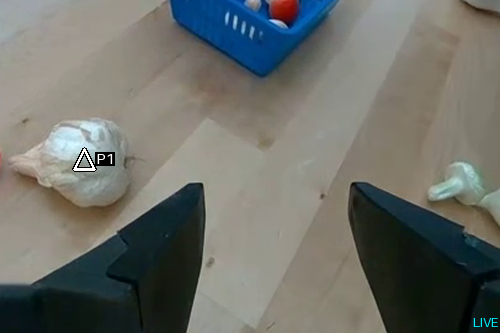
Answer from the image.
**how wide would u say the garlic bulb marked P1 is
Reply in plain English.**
About 4.7cm, judging by the image.

